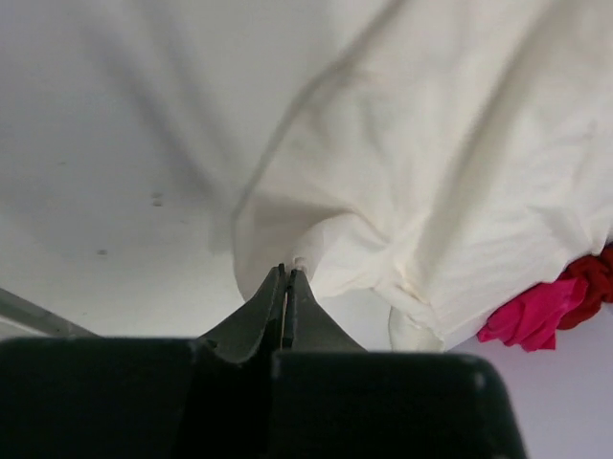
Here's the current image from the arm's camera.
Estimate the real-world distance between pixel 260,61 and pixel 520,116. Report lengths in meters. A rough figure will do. 0.19
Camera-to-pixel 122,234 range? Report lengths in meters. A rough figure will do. 0.18
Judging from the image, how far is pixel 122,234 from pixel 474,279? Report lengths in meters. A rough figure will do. 0.43
